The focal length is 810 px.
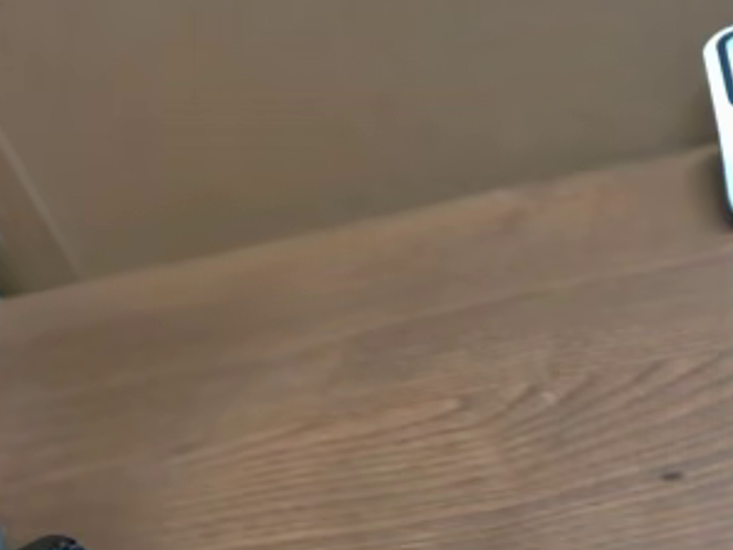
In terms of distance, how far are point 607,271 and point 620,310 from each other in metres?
0.046

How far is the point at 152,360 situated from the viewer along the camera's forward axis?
0.554 m

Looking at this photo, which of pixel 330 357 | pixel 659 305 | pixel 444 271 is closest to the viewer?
pixel 659 305

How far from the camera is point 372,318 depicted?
19.95 inches

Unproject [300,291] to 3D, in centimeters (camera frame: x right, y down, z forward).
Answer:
(-4.3, 1.2, 57.3)

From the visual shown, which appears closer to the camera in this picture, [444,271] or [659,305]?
[659,305]

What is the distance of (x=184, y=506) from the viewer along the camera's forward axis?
0.404 m

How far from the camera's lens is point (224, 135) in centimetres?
67.2

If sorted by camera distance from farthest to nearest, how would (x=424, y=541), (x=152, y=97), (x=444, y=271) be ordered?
(x=152, y=97)
(x=444, y=271)
(x=424, y=541)

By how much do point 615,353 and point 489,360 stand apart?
6.8 cm

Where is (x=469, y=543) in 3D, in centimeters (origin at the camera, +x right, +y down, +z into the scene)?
(4.2, 10.8, 31.8)

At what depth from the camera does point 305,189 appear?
0.681 m

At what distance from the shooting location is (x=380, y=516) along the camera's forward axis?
0.350m

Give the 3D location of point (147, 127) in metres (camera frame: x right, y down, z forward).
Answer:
(-0.173, -0.118, 0.684)

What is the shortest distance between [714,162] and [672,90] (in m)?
0.068

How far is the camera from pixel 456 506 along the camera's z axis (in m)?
0.338

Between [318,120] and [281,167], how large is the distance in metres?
0.054

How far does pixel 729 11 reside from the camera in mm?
533

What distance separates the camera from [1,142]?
28.52 inches

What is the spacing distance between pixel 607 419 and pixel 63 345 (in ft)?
1.387

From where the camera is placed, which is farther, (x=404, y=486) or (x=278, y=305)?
(x=278, y=305)

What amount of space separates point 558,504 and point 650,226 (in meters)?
0.237

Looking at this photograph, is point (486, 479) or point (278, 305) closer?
point (486, 479)
